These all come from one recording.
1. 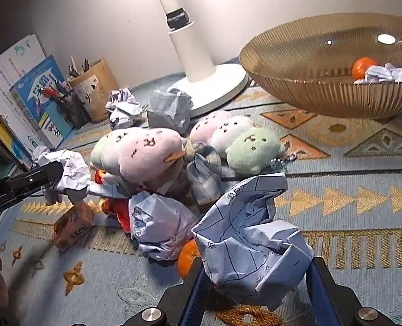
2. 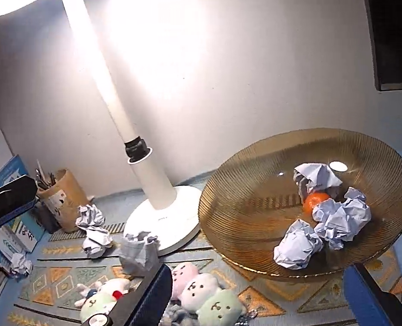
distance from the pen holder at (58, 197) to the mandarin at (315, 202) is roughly 50cm
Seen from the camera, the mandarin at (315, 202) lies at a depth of 31cm.
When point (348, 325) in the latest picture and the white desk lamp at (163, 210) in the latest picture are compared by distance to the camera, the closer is point (348, 325) in the latest picture.
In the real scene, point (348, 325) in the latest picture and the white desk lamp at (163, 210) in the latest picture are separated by 34cm, point to point.
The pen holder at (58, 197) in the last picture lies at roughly 51cm from the camera.
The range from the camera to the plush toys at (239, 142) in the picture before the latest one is 24cm.
